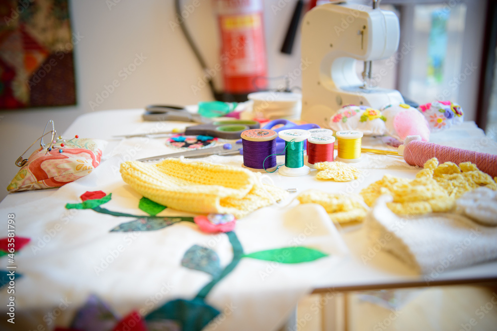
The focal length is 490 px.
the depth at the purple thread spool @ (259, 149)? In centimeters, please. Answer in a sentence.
The purple thread spool @ (259, 149) lies at roughly 44.1 cm from the camera.
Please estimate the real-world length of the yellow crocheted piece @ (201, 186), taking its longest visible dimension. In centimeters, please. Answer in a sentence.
A ruler laid along the yellow crocheted piece @ (201, 186) would read about 12.8 cm.
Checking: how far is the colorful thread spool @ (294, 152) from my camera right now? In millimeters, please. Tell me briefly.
The colorful thread spool @ (294, 152) sits 438 mm from the camera.
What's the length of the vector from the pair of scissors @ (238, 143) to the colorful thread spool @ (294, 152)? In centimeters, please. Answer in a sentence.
The actual distance between the pair of scissors @ (238, 143) and the colorful thread spool @ (294, 152) is close to 9.1 cm.
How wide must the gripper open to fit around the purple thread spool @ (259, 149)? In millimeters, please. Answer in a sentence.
A gripper closing on the purple thread spool @ (259, 149) needs an opening of about 29 mm.
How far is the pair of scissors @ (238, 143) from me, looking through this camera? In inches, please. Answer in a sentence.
The distance between the lens and the pair of scissors @ (238, 143) is 20.2 in.
